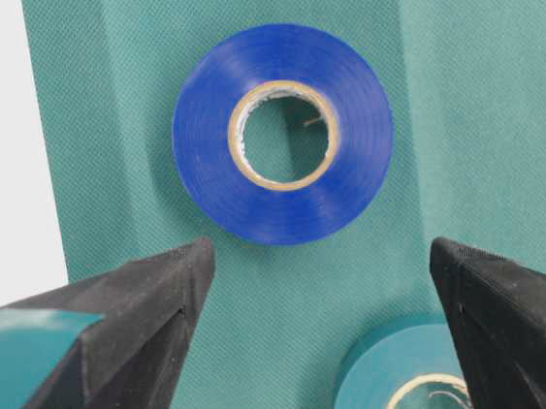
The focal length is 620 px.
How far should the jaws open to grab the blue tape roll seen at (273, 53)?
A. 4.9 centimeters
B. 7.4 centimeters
B

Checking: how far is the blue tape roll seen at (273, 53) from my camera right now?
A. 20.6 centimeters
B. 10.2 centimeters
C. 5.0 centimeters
A

